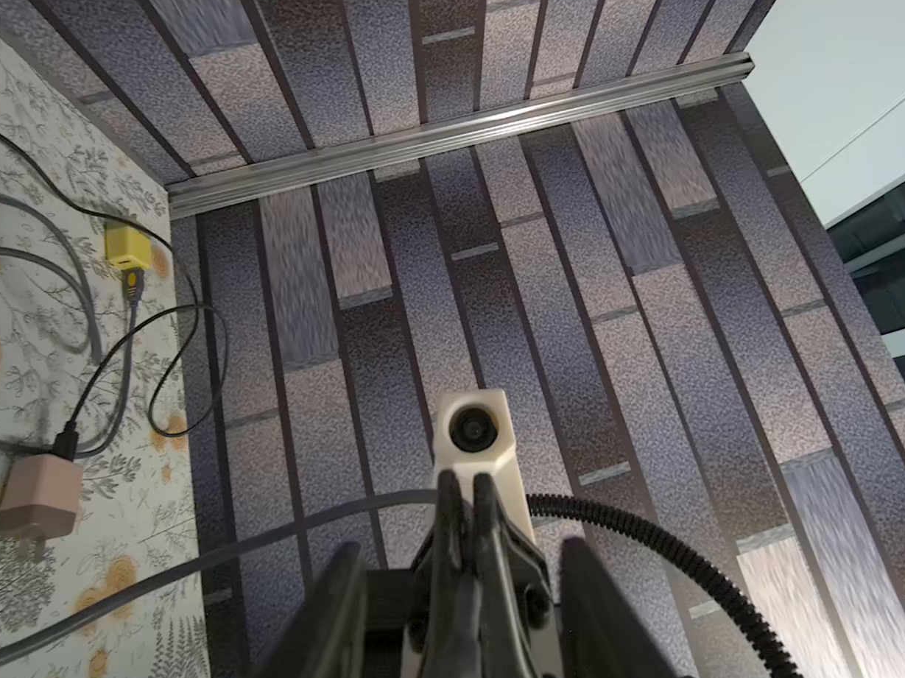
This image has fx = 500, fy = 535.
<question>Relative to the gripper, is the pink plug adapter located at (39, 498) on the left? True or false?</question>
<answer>True</answer>
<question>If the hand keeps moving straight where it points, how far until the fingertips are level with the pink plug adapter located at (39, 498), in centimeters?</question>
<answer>16.9 centimeters</answer>
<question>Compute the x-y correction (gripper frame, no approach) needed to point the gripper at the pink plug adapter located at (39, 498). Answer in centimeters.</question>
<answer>Left by 27.5 centimeters; down by 18.1 centimeters</answer>
